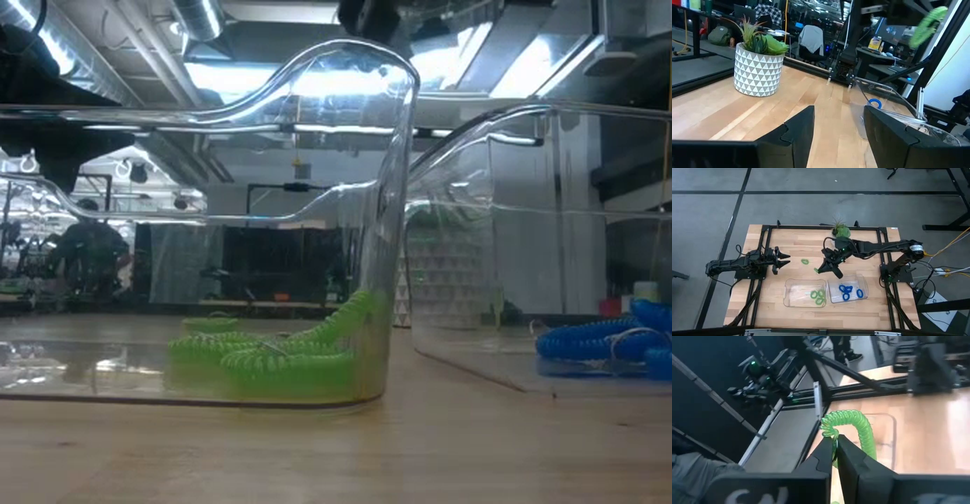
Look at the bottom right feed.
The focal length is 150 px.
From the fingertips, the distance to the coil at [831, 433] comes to 9mm.
